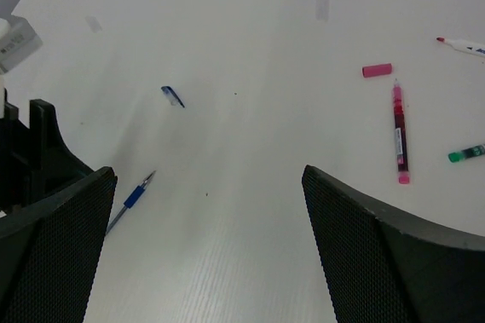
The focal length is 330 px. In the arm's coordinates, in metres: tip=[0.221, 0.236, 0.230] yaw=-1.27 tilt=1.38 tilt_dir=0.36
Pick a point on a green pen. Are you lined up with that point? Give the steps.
Green pen: at (478, 150)
Going straight down, the gripper lands at: (272, 251)
Error right in the picture ≈ 0.208 m
Error up in the picture ≈ 0.080 m
Picture right, in the arm's axes = (cos(yaw), sin(yaw)) = (cos(-1.27), sin(-1.27)) = (0.296, -0.955)
Picture up, in the arm's axes = (-sin(yaw), cos(yaw)) = (0.955, 0.296)
Move = error right · picture right + error up · picture up = 0.208 · (0.296, -0.955) + 0.080 · (0.955, 0.296) = (0.138, -0.175) m
New position = tip + move = (0.221, 0.236) + (0.138, -0.175) = (0.359, 0.061) m
Distance to move = √(0.138² + (-0.175)²) = 0.223 m
Lined up (within 0.02 m)? 0.223 ≥ 0.02, so no
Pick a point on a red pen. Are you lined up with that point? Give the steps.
Red pen: at (396, 92)
Going straight down, the gripper lands at: (272, 251)
Error right in the picture ≈ 0.156 m
Error up in the picture ≈ 0.160 m
Picture right, in the arm's axes = (cos(yaw), sin(yaw)) = (cos(-1.27), sin(-1.27)) = (0.296, -0.955)
Picture up, in the arm's axes = (-sin(yaw), cos(yaw)) = (0.955, 0.296)
Move = error right · picture right + error up · picture up = 0.156 · (0.296, -0.955) + 0.160 · (0.955, 0.296) = (0.199, -0.102) m
New position = tip + move = (0.221, 0.236) + (0.199, -0.102) = (0.420, 0.134) m
Distance to move = √(0.199² + (-0.102)²) = 0.224 m
Lined up (within 0.02 m)? 0.224 ≥ 0.02, so no
